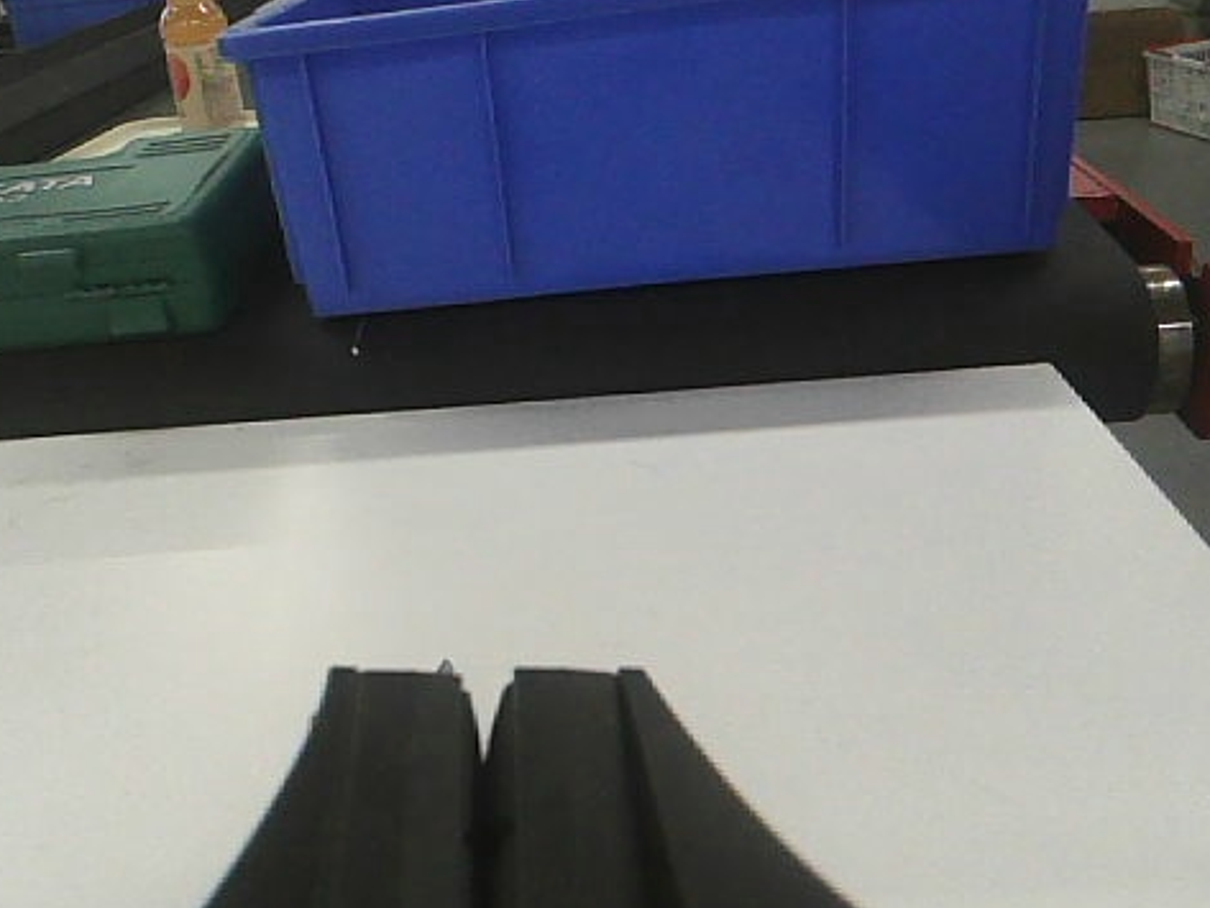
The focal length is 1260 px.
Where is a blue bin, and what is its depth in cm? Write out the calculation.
Location: (837, 85)
Edge pixels: (268, 141), (1081, 65)
Size in pixels = sqrt((1081 - 268)^2 + (141 - 65)^2) = 817 px
Real size: about 44.0 cm
Depth = focal length * real size / size in pixels = 1260 * 44.0 / 817 = 67.9 cm
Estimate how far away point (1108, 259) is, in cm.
70.5
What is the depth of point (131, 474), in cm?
69.7
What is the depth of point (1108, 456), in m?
0.584
